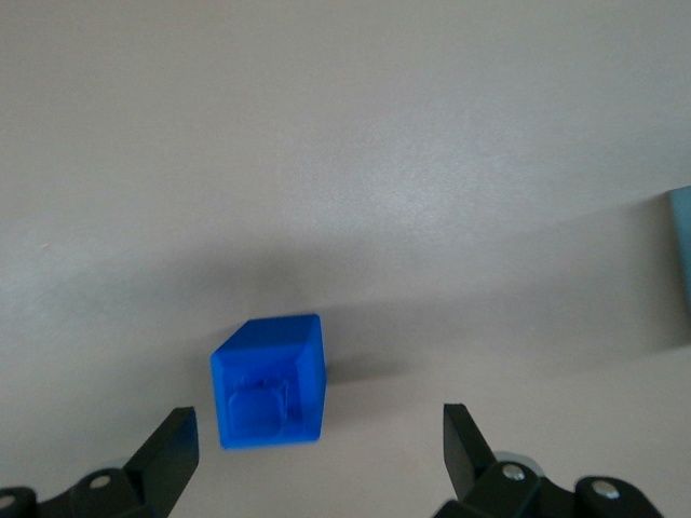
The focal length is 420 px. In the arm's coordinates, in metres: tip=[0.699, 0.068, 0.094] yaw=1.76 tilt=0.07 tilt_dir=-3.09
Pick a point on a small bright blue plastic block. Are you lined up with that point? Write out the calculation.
Small bright blue plastic block: at (270, 369)
Where the gripper would land: (334, 336)
Error right in the image ≈ -0.026 m
Error up in the image ≈ 0.003 m
Image right, in the arm's axes = (cos(yaw), sin(yaw)) = (cos(1.76), sin(1.76)) = (-0.188, 0.982)
Image up, in the arm's axes = (-sin(yaw), cos(yaw)) = (-0.982, -0.188)
Move = error right × image right + error up × image up = -0.026 × (-0.188, 0.982) + 0.003 × (-0.982, -0.188) = (0.002, -0.026) m
Target = tip + move = (0.699, 0.068) + (0.002, -0.026) = (0.701, 0.042) m
Length of the move = √(0.002² + (-0.026)²) = 0.026 m
Lined up (within 0.02 m)? 0.026 ≥ 0.02, so no
